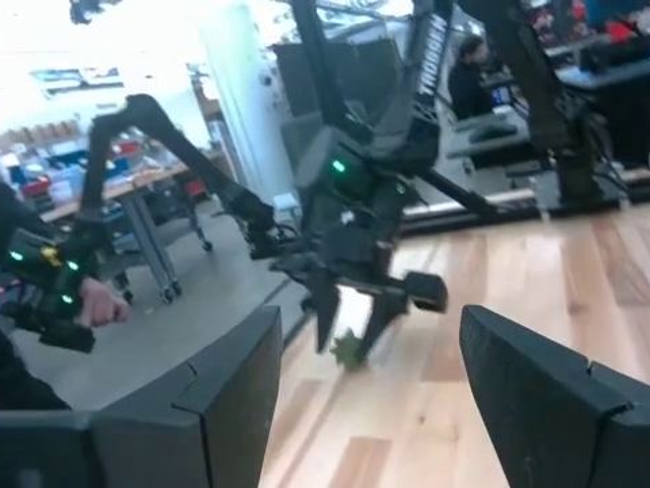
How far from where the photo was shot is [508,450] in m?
0.082

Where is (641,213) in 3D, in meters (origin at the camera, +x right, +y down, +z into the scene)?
(0.445, -0.043, 0.609)

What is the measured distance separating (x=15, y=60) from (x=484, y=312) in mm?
5218

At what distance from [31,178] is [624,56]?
156.60 inches

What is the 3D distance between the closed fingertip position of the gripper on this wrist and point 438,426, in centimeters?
29.2

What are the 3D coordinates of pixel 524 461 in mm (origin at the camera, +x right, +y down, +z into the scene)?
(35, 39, 77)

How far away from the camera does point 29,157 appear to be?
12.808 ft

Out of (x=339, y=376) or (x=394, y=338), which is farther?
(x=394, y=338)

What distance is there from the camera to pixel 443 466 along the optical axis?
32.0 centimetres

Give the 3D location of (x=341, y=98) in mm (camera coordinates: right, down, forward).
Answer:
(30, -254, 770)

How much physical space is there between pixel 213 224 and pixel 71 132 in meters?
1.681

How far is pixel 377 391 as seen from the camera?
1.393 feet

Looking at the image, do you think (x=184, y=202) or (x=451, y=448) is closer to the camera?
(x=451, y=448)

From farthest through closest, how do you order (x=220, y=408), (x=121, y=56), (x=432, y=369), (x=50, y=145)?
(x=121, y=56) > (x=50, y=145) > (x=432, y=369) > (x=220, y=408)

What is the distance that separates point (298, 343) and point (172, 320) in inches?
112.51

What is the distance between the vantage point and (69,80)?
433.0cm

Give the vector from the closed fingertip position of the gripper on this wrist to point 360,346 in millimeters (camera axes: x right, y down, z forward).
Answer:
(26, 88, 351)

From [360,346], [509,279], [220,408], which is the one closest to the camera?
[220,408]

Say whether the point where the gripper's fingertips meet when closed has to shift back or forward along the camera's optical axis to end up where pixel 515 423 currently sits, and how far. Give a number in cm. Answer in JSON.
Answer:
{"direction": "back", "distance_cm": 2.9}

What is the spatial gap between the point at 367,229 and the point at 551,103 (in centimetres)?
35.7

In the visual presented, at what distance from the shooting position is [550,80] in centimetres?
59.6

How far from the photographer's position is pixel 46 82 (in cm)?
423.8

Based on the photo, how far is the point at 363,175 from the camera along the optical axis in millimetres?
477

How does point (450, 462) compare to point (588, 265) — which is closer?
point (450, 462)

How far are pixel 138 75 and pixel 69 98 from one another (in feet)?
2.290

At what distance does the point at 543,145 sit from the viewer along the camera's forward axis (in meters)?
0.652

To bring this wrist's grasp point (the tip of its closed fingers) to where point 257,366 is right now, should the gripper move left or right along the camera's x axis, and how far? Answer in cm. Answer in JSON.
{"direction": "left", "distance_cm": 2.4}
